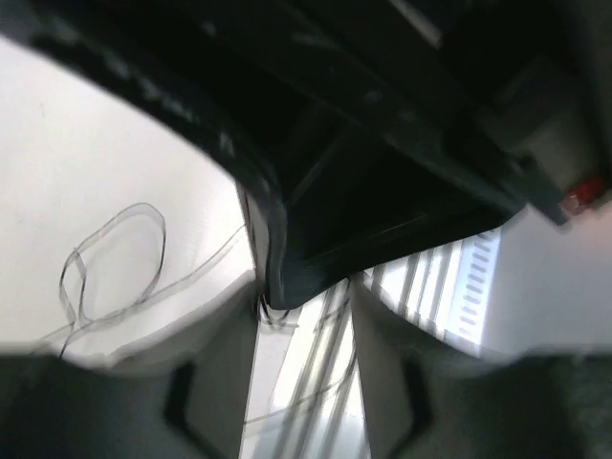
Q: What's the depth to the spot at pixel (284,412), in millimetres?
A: That's 288 mm.
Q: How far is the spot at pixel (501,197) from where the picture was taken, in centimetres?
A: Approximately 7.0 cm.
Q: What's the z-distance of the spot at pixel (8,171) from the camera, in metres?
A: Roughly 0.281 m.
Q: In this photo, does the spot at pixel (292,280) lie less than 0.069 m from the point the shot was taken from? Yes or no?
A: No.
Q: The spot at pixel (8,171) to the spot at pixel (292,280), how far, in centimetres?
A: About 29.1 cm.
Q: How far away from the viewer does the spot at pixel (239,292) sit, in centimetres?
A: The depth is 11.8 cm.
